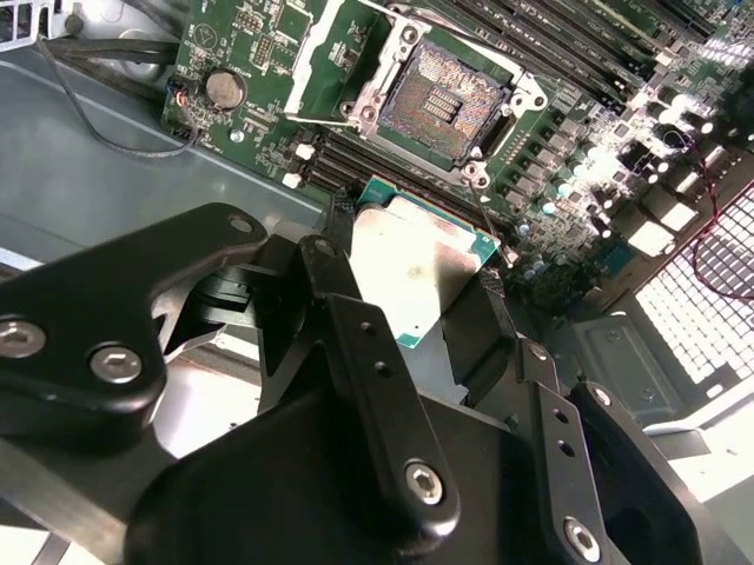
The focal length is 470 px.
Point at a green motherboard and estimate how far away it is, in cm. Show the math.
Position in the image: (554, 108)
Opposite edges: (224, 155), (736, 155)
Size in pixels = 736 − 224 = 512 px
Actual size ≈ 30.2 cm
Depth = focal length × actual size ÷ size in pixels = 470 × 30.2 ÷ 512 = 27.7 cm
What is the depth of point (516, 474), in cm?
8.3
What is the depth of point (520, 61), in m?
0.251
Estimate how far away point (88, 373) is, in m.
0.060
